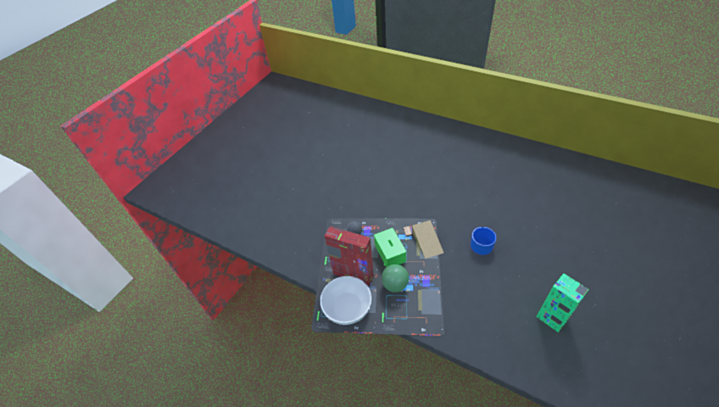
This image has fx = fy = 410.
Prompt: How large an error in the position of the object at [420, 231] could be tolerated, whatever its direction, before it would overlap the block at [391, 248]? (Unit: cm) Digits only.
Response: 5.0

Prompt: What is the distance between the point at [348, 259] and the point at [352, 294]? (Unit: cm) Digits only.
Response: 10.2

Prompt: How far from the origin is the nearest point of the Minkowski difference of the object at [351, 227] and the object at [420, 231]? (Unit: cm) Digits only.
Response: 13.6

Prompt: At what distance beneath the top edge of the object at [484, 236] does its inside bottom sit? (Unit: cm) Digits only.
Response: 4.1

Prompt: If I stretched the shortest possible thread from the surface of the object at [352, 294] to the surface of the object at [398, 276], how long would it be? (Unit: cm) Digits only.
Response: 3.7

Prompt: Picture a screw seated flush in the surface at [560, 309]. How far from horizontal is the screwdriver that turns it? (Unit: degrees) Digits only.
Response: 0

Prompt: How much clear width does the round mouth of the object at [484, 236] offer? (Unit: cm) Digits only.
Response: 5.7

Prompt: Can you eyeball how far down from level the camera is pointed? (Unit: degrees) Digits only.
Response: 49

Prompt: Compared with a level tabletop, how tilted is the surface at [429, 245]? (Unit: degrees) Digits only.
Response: 17

